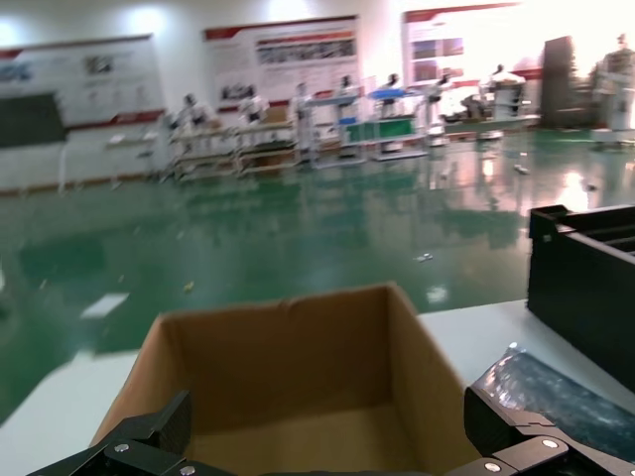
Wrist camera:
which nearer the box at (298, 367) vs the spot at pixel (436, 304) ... box at (298, 367)
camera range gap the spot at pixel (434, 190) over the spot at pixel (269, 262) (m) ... 1.40
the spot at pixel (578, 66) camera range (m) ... 6.20
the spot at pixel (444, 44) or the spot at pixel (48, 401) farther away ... spot at pixel (444, 44)
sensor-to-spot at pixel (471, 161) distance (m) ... 5.77
